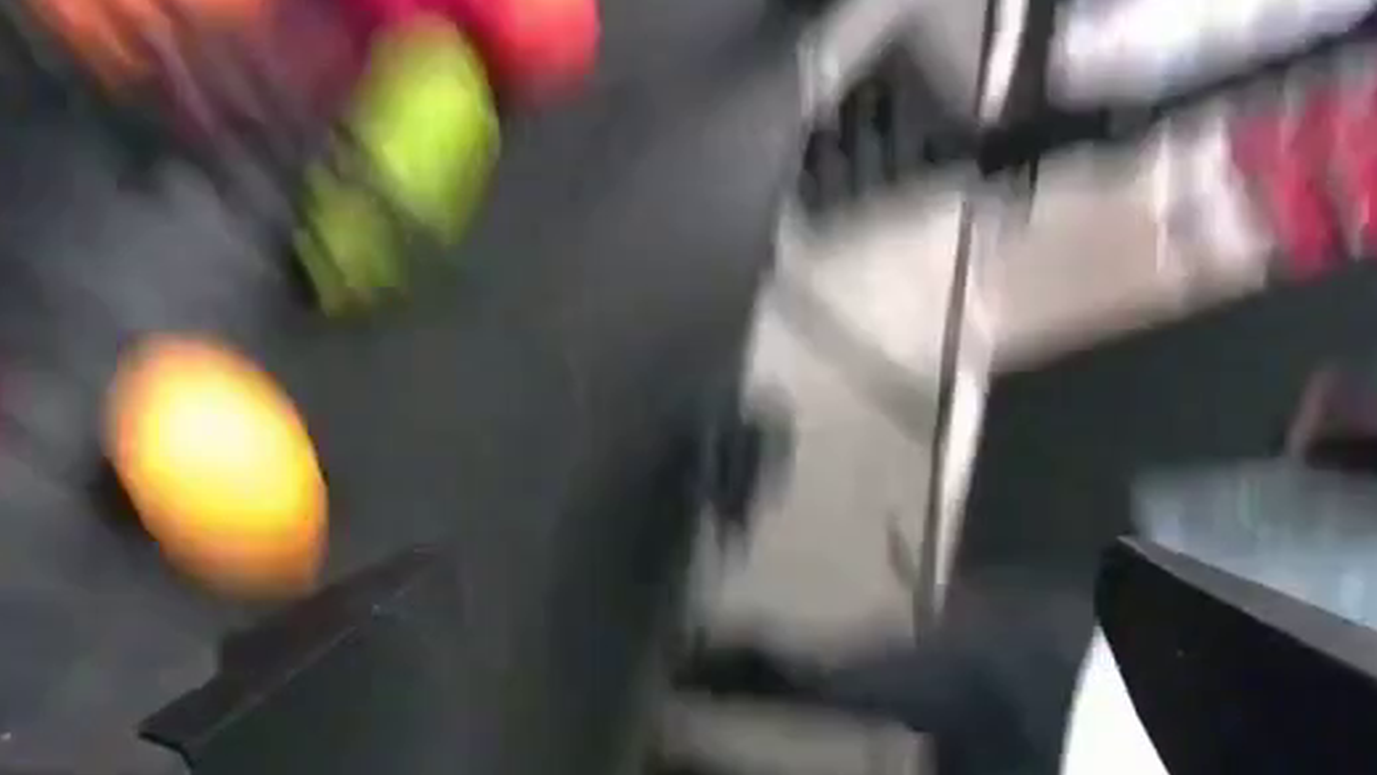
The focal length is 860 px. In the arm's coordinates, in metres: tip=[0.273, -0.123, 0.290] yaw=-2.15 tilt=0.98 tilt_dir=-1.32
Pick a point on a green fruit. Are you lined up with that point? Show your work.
Green fruit: at (401, 176)
Going straight down, the gripper lands at: (169, 664)
Offset right in the picture ≈ 0.039 m
Offset up in the picture ≈ 0.198 m
Picture right, in the arm's axes = (cos(yaw), sin(yaw)) = (cos(-2.15), sin(-2.15)) = (-0.547, -0.837)
Picture up, in the arm's axes = (-sin(yaw), cos(yaw)) = (0.837, -0.547)
Move = offset right × picture right + offset up × picture up = 0.039 × (-0.547, -0.837) + 0.198 × (0.837, -0.547) = (0.144, -0.141) m
New position = tip + move = (0.273, -0.123) + (0.144, -0.141) = (0.417, -0.264) m
Length of the move = √(0.144² + (-0.141)²) = 0.202 m
Lined up (within 0.02 m)? 0.202 ≥ 0.02, so no
